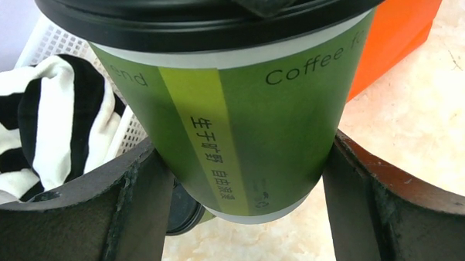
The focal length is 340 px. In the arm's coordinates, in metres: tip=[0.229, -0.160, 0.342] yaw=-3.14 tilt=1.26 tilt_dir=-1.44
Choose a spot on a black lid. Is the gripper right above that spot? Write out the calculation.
Black lid: at (151, 18)
Where the gripper would land: (249, 134)
Error right in the picture ≈ 0.022 m (measured parallel to the ground, though from here the point appears left of the landing spot)
Error up in the picture ≈ -0.004 m
Picture right, in the arm's axes = (cos(yaw), sin(yaw)) = (cos(-3.14), sin(-3.14)) = (-1.000, -0.002)
Picture up, in the arm's axes = (-sin(yaw), cos(yaw)) = (0.002, -1.000)
Move = error right × picture right + error up × picture up = 0.022 × (-1.000, -0.002) + (-0.004) × (0.002, -1.000) = (-0.022, 0.004) m
Target = tip + move = (0.229, -0.160) + (-0.022, 0.004) = (0.207, -0.156) m
Distance to move = √((-0.022)² + 0.004²) = 0.022 m
Lined up (within 0.02 m)? 0.022 ≥ 0.02, so no
